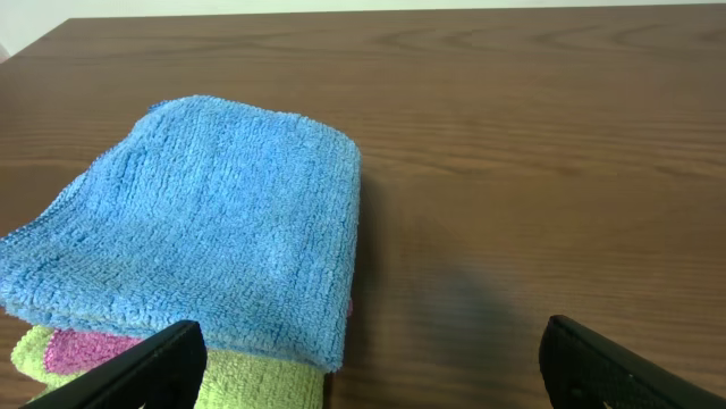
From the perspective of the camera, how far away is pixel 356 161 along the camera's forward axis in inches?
8.26

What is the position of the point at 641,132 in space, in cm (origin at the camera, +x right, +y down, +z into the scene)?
(25.0, -6.6, 33.1)

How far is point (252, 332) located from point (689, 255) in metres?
0.279

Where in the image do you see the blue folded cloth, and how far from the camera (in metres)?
[204, 216], 0.170 metres

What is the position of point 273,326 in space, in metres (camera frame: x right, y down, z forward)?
(-0.037, 0.048, 0.146)

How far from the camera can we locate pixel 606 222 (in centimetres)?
26.6

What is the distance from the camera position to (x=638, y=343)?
207 mm

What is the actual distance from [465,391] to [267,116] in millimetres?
184

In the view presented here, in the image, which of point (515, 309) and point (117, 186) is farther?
point (515, 309)

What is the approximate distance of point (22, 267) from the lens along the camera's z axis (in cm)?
13.8

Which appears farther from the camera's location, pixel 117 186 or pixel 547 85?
pixel 547 85

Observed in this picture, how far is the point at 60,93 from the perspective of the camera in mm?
435

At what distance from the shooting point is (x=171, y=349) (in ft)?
0.266

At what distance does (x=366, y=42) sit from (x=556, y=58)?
0.231 m

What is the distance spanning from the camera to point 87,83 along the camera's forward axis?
448mm

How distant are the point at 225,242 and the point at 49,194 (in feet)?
0.867

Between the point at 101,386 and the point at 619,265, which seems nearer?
the point at 101,386

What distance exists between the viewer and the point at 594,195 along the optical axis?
0.930ft
